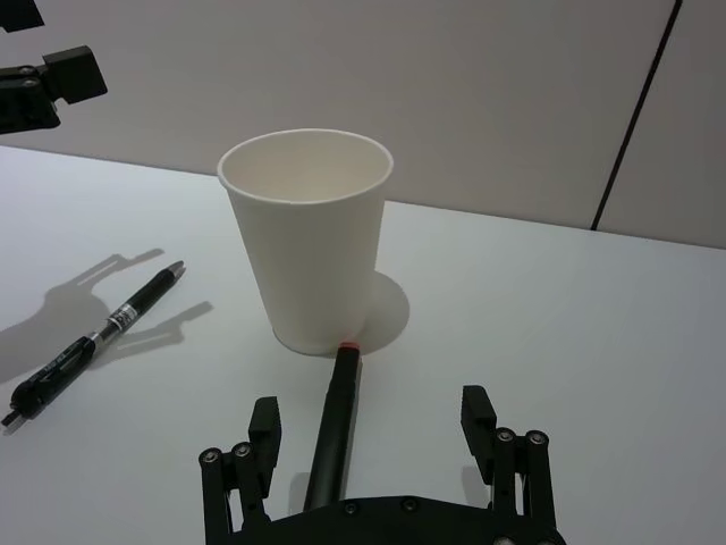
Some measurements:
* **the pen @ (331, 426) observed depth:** 21.5 cm
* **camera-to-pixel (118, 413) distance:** 23.9 cm
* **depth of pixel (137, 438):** 22.8 cm
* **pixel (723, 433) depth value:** 23.5 cm
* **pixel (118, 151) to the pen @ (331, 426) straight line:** 41.2 cm
